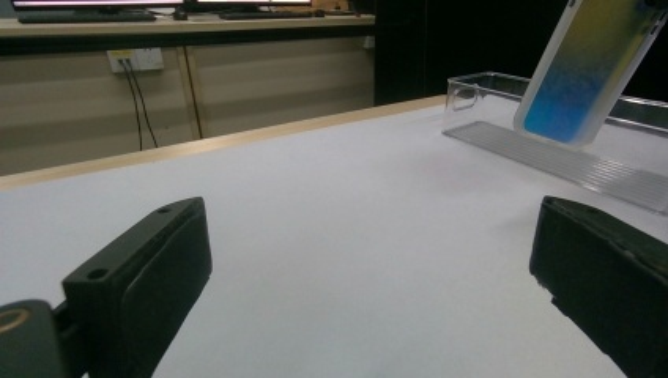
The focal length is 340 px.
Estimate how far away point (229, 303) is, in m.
0.213
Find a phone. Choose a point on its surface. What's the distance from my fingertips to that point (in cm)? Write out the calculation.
Where the fingertips would meet: at (363, 211), depth ≈ 11.4 cm
Phone: at (605, 30), depth ≈ 24.9 cm
Forward = object depth - fingertip depth = 24.9 - 11.4 = 13.5 cm
Right of the fingertips ≈ 19.0 cm
Down from the fingertips ≈ -12.4 cm
Total distance = sqrt(forward^2 + right^2 + down^2) = sqrt(13.5^2 + 19.0^2 + (-12.4)^2) = 26.4 cm
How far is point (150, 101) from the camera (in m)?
1.309
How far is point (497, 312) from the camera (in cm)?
20.9
